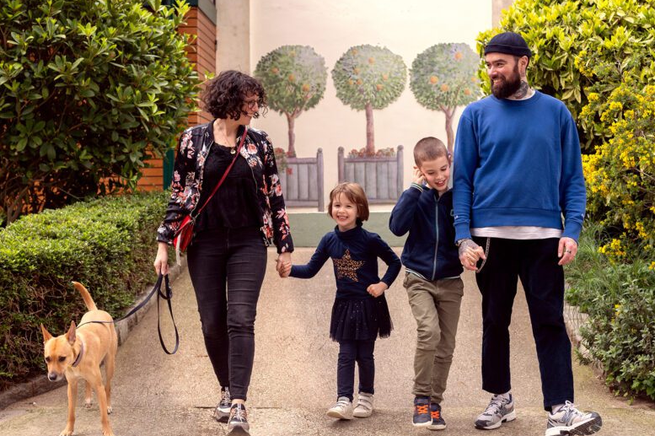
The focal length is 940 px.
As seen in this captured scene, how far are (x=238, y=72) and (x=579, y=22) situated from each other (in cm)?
480

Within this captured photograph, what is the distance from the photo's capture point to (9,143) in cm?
885

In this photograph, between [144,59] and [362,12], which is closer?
[144,59]

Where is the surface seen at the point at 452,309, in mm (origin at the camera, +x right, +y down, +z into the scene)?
(694, 511, 5197)

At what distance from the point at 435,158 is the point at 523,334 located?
2.98 m

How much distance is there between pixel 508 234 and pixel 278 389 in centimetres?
223

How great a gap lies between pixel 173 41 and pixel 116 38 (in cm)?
87

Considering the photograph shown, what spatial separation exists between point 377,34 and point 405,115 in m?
1.23

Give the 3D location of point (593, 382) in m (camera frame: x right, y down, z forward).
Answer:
(1.79, 1.10, 6.24)

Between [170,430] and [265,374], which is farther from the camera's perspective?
[265,374]

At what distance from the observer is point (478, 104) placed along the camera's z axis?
4.98 metres

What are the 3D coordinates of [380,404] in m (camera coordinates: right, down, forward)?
(0.33, 1.17, 5.90)

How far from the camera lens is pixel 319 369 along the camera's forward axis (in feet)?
22.1

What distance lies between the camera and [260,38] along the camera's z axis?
13510 millimetres

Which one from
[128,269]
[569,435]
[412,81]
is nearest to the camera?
[569,435]

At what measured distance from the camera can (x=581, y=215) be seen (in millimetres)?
4743

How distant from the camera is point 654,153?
6461 millimetres

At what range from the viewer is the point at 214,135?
5102 mm

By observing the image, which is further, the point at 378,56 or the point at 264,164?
the point at 378,56

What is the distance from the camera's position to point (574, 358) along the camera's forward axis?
264 inches

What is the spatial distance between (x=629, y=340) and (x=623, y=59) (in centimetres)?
350

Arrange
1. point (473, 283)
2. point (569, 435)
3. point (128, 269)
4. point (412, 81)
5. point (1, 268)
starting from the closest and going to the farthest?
point (569, 435) → point (1, 268) → point (128, 269) → point (473, 283) → point (412, 81)

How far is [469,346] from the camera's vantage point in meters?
7.33
